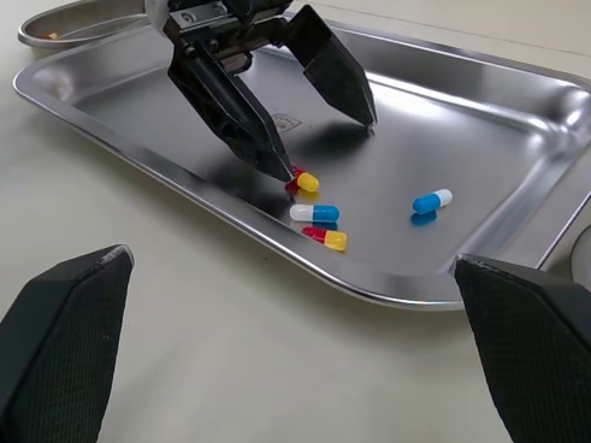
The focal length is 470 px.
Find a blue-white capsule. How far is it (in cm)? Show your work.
Pixel: (314, 213)
Edge pixels: (289, 213), (338, 213)
Span in pixels = 338 - 289 = 49 px
Actual span: about 2.1 cm
Depth = focal length * actual span / span in pixels = 470 * 2.1 / 49 = 20.1 cm
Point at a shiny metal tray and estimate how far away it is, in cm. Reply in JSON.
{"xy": [518, 137], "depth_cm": 25.2}
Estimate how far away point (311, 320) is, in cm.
16.7
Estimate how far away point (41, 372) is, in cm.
6.0
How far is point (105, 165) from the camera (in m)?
0.254
